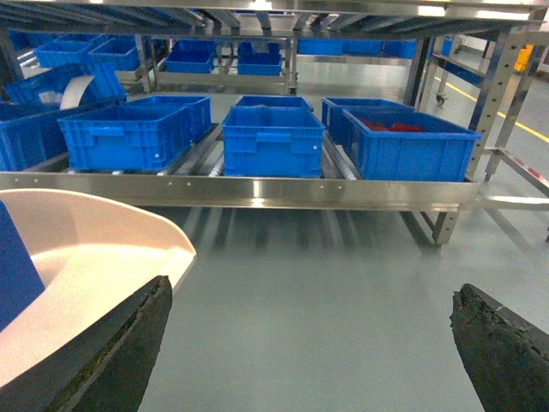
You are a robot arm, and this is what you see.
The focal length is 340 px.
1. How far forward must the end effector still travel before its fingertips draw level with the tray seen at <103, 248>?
around 160 millimetres
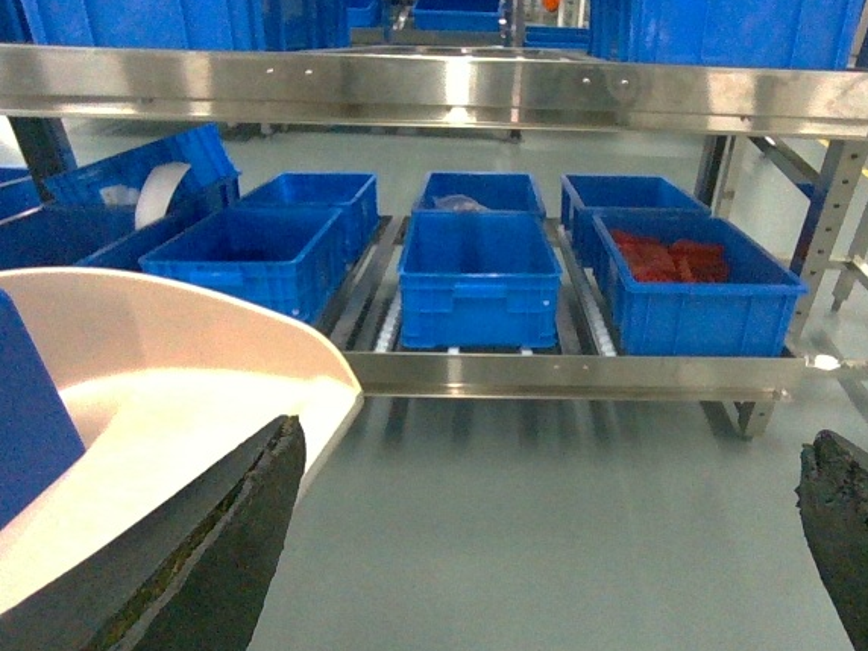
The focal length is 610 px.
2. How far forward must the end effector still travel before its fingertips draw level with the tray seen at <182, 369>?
around 154 millimetres
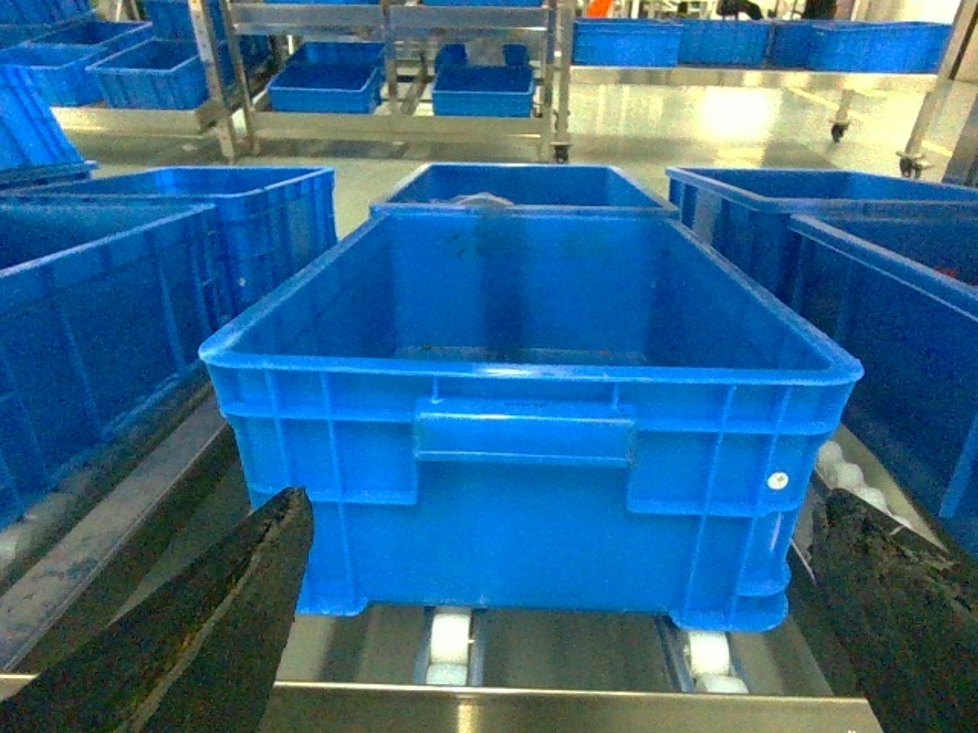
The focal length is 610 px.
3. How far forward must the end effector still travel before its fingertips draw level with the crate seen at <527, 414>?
around 156 millimetres
